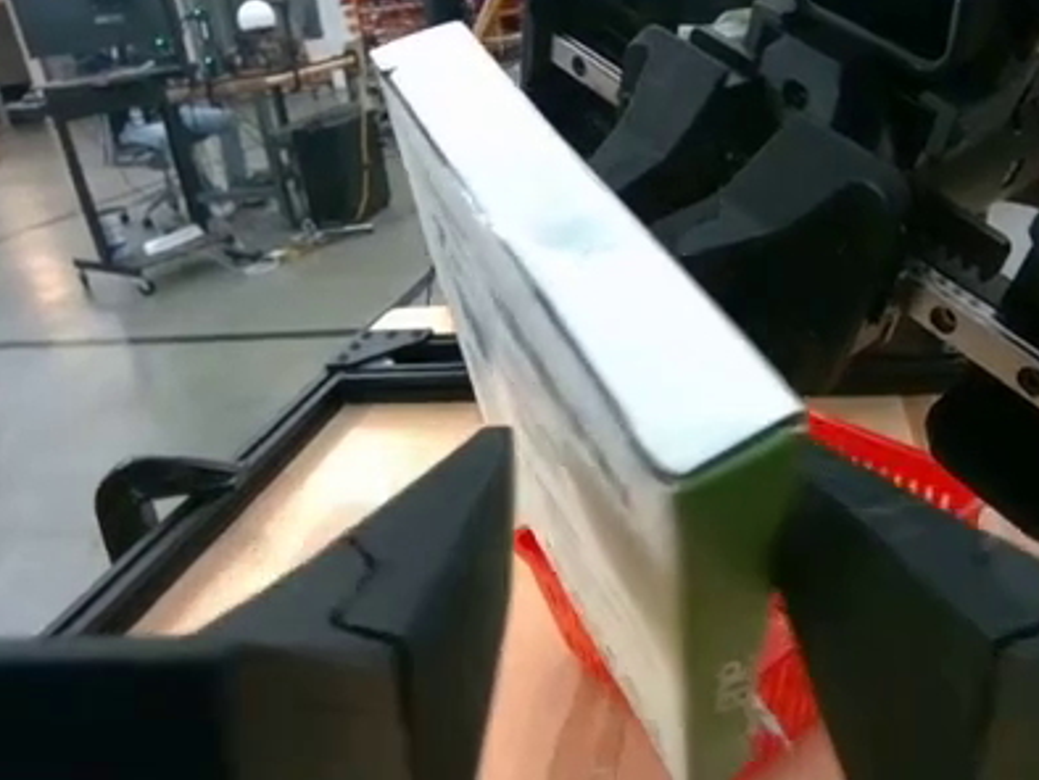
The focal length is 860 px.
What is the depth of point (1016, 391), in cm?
17.6
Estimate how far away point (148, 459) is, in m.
0.46
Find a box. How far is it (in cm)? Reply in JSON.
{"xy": [642, 399], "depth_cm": 7.8}
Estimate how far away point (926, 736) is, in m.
0.07
